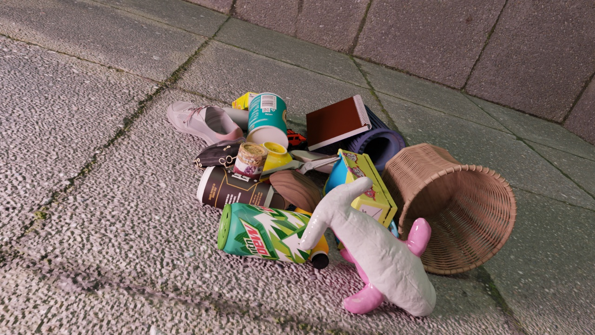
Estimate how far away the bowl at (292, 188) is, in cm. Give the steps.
Edge pixels: (270, 174), (318, 203)
Physical span ≈ 10.7 cm
Apparent span = √((318 - 270)² + (203 - 174)²) = 56 px
Focal length ≈ 430 px
Distance = focal length · physical span / apparent span = 430 · 10.7 / 56 = 82.2 cm
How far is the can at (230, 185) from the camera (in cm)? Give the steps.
Edge pixels: (199, 182), (270, 203)
Physical span ≈ 13.6 cm
Apparent span = √((270 - 199)² + (203 - 182)²) = 74 px
Distance = focal length · physical span / apparent span = 430 · 13.6 / 74 = 79.0 cm
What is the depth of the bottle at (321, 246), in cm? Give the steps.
Edge pixels: (300, 208), (319, 270)
Physical span ≈ 11.6 cm
Apparent span = √((319 - 300)² + (270 - 208)²) = 65 px
Distance = focal length · physical span / apparent span = 430 · 11.6 / 65 = 76.7 cm
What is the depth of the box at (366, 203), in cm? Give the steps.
Edge pixels: (323, 191), (398, 235)
Physical span ≈ 17.7 cm
Apparent span = √((398 - 323)² + (235 - 191)²) = 87 px
Distance = focal length · physical span / apparent span = 430 · 17.7 / 87 = 87.5 cm
